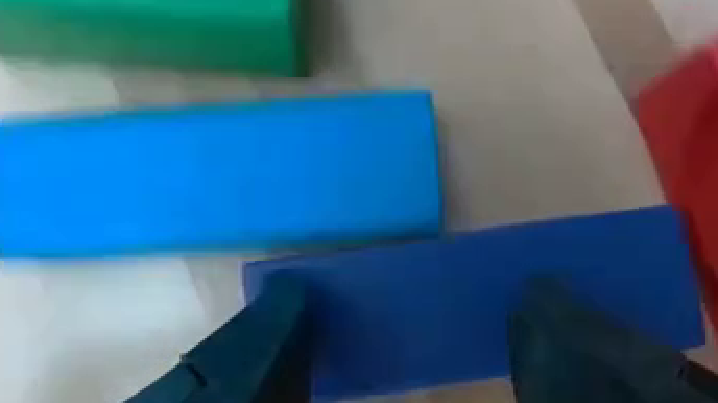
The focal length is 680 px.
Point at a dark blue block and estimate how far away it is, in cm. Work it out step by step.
Pixel: (418, 299)
Opposite edges: (463, 234), (484, 377)
Apparent size = sqrt((484 - 463)**2 + (377 - 234)**2) = 145 px
Actual size ~ 2.3 cm
Distance = focal length * actual size / apparent size = 680 * 2.3 / 145 = 10.8 cm
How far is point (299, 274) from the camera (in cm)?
11.0
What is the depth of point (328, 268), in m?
0.110
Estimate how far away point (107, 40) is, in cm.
11.5
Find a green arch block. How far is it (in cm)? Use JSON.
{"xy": [201, 11], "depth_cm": 10.3}
